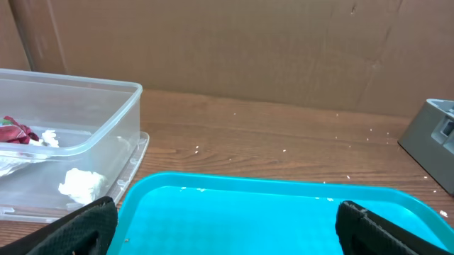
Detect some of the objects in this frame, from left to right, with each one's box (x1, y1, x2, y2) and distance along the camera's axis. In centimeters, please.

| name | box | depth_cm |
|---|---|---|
| clear plastic container | [0, 69, 142, 222] | 40.7 |
| dark red cloth | [0, 116, 39, 144] | 29.7 |
| brown cardboard sheet | [13, 0, 454, 116] | 55.1 |
| white crumpled tissue | [58, 168, 106, 205] | 24.9 |
| blue plastic tray | [108, 172, 454, 255] | 28.3 |
| gray plastic box | [399, 99, 454, 195] | 42.7 |

